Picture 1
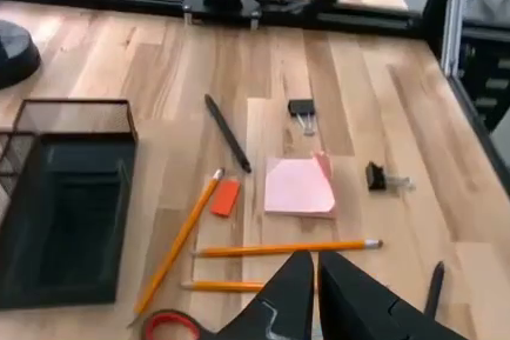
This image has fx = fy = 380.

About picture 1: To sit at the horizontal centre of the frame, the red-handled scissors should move right.
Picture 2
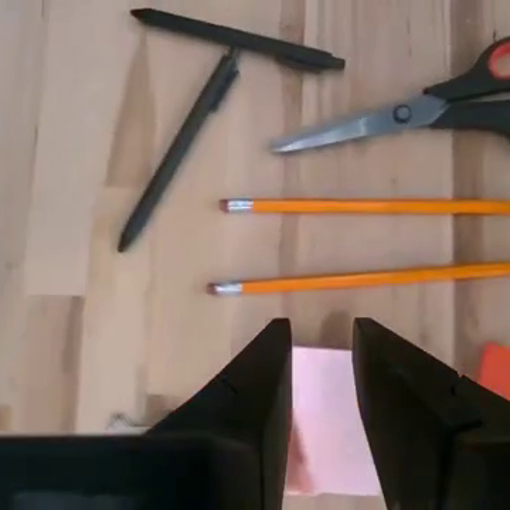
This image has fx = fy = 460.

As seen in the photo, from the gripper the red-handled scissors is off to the right.
